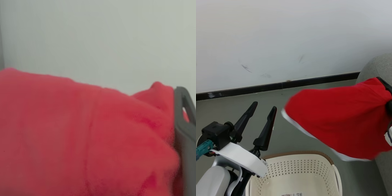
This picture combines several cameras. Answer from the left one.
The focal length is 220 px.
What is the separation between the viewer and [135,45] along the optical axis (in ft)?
2.212

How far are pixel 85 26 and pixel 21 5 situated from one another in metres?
0.263

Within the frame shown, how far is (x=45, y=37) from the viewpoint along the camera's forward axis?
86.2 centimetres

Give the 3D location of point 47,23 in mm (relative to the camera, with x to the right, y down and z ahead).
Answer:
(-168, -257, 831)

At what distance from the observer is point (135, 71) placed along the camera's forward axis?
0.711 metres

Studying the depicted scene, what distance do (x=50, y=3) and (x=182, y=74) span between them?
49.2cm

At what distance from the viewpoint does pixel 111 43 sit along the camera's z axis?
2.359 ft

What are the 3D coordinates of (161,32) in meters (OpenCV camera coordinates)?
(0.177, -0.187, 0.613)

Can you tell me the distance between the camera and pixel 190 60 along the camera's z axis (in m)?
0.594

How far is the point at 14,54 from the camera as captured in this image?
3.211 feet

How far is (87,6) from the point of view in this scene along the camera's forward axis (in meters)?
0.716

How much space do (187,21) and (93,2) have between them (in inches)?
11.65

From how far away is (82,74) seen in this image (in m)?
0.838

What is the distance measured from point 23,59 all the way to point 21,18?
15.6 centimetres

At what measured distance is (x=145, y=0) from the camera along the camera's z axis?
603 millimetres

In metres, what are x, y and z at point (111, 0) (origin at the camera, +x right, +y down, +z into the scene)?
(0.037, -0.289, 0.662)
